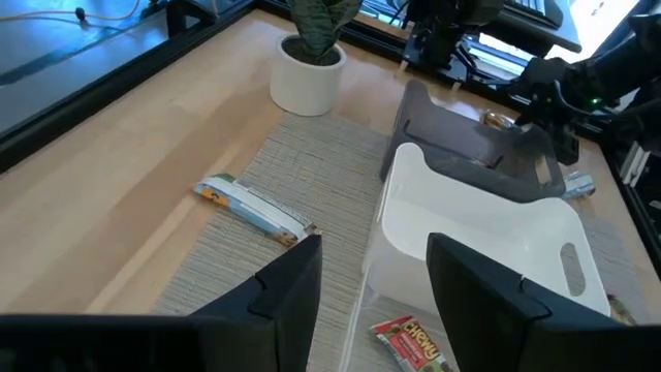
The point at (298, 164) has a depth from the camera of 16 in.
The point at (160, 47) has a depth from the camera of 19 in.
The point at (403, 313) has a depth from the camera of 12 in.
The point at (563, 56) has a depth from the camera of 33 in.
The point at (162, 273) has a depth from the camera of 11 in.
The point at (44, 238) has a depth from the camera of 11 in.
